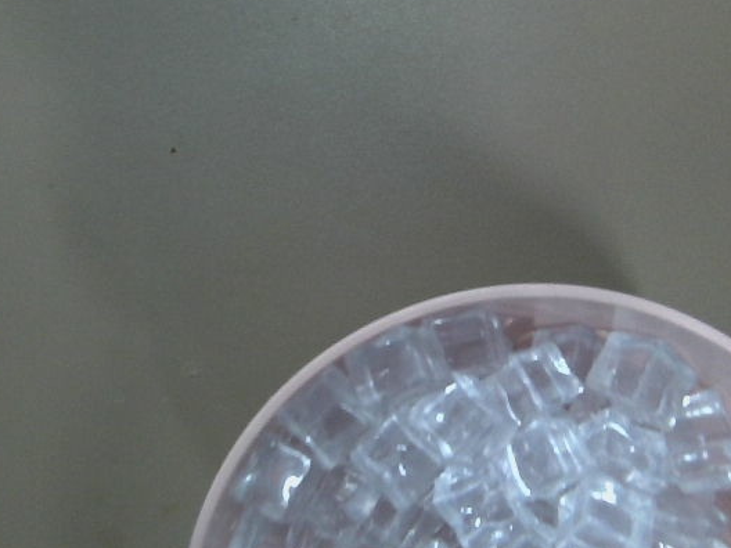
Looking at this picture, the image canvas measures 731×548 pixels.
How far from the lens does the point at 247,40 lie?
0.266 m

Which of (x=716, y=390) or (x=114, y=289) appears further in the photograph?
(x=114, y=289)

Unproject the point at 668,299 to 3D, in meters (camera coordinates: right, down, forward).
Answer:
(0.128, 0.011, 0.277)

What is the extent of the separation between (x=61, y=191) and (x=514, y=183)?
191 mm

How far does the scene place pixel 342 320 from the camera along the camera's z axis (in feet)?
0.894

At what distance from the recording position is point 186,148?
0.267 m

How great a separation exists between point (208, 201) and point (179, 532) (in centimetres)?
14.5

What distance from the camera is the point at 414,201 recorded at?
271 millimetres

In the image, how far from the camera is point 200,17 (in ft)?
0.870

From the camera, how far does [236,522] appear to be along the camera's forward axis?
19.0 centimetres

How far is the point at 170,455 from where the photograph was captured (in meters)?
0.273

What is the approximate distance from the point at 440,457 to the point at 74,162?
0.628 ft

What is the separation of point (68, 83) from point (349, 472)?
0.196 m

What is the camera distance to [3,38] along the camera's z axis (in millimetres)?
262

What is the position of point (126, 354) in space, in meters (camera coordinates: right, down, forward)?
(-0.103, 0.035, 0.270)

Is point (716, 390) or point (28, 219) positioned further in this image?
point (28, 219)
